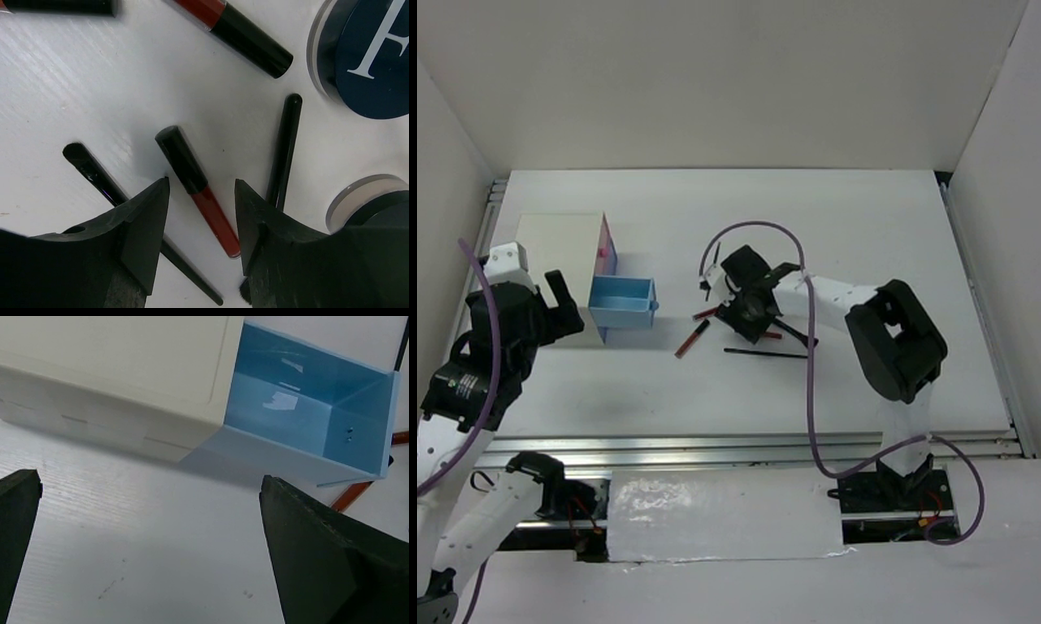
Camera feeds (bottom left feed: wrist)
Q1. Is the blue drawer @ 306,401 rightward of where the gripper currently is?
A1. Yep

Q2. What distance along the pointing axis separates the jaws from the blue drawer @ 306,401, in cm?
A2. Roughly 15.0 cm

